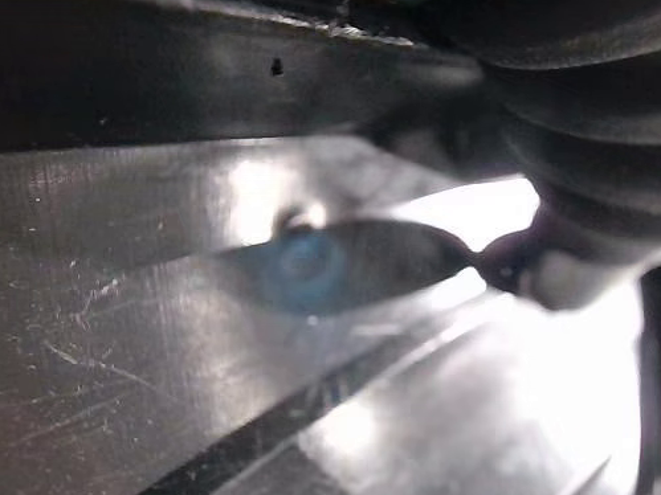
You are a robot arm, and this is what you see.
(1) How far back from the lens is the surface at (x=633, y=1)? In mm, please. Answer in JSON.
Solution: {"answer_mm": 52}
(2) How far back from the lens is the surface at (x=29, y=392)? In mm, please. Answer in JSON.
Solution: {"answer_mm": 64}
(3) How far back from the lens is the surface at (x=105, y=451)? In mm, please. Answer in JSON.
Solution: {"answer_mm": 80}
